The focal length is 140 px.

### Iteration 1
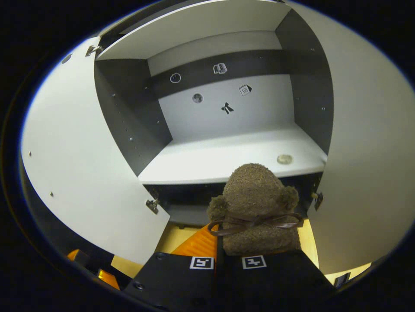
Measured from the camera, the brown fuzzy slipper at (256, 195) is 0.127 metres away.
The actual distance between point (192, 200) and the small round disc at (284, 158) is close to 0.359 metres.

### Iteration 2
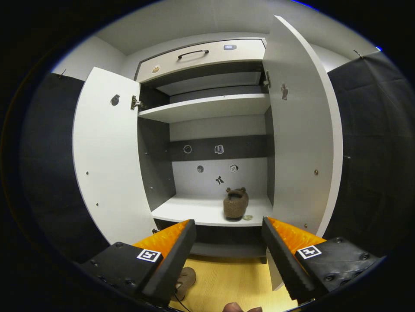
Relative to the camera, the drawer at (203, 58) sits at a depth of 0.364 metres.
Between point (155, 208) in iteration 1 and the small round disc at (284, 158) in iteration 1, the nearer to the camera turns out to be the small round disc at (284, 158) in iteration 1.
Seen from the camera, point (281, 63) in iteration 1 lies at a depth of 0.321 metres.

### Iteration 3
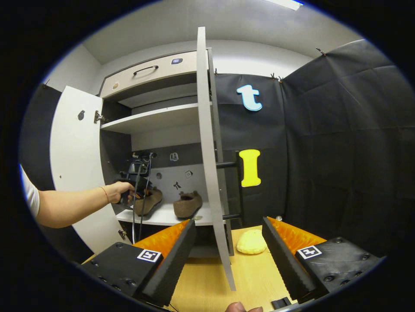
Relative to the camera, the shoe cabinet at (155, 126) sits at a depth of 0.661 metres.
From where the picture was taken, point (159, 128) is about 0.717 metres away.

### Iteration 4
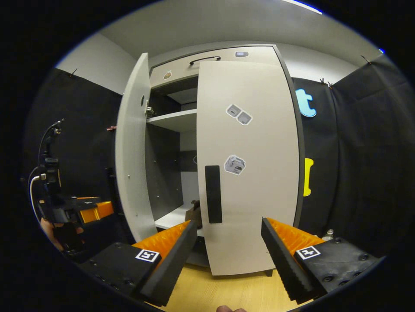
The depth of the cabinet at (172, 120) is 0.503 metres.

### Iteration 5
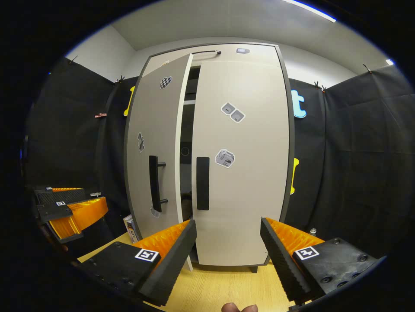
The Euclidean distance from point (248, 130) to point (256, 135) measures 0.025 metres.
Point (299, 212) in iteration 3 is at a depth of 0.863 metres.
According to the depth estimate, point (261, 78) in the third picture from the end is 1.059 metres from the camera.
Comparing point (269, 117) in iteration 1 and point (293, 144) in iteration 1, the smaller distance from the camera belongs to point (293, 144) in iteration 1.
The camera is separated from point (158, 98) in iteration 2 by 0.587 metres.
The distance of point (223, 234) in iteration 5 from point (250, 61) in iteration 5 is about 0.622 metres.
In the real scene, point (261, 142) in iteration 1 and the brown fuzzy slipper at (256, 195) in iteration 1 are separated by 0.271 metres, point to point.
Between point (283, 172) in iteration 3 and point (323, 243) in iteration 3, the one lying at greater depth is point (283, 172) in iteration 3.
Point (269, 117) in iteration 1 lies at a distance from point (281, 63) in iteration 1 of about 0.241 metres.
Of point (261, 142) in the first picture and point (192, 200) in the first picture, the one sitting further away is point (192, 200) in the first picture.
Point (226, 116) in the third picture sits 1.029 metres from the camera.
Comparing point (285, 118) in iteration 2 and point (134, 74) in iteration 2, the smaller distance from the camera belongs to point (285, 118) in iteration 2.
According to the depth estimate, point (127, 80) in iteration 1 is 0.324 metres from the camera.
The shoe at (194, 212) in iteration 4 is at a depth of 0.438 metres.
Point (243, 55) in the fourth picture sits 0.351 metres from the camera.
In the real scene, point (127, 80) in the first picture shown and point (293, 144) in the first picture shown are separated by 0.536 metres, point to point.
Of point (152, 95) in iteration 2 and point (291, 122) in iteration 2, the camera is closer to point (291, 122) in iteration 2.
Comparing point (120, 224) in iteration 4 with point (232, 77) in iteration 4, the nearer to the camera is point (232, 77) in iteration 4.
